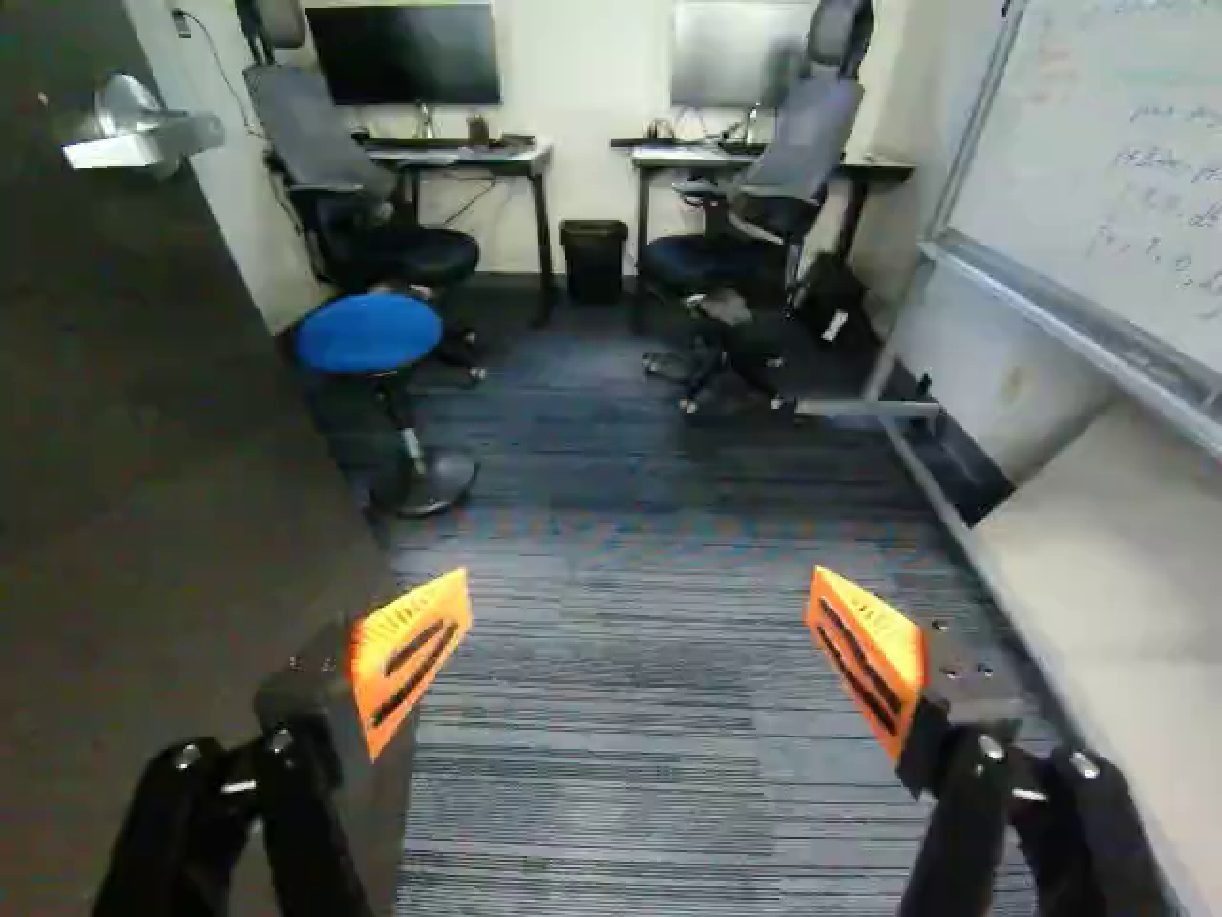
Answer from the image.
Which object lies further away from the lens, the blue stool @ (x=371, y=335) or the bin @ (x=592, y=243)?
Comparing the bin @ (x=592, y=243) and the blue stool @ (x=371, y=335), the more distant object is the bin.

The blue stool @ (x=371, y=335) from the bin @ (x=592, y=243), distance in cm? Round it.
The blue stool @ (x=371, y=335) and the bin @ (x=592, y=243) are 170 centimeters apart.

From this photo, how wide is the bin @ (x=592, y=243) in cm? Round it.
The bin @ (x=592, y=243) is roughly 31 centimeters across.

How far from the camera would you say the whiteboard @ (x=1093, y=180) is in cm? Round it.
Seen from the camera, the whiteboard @ (x=1093, y=180) lies at a depth of 86 centimeters.

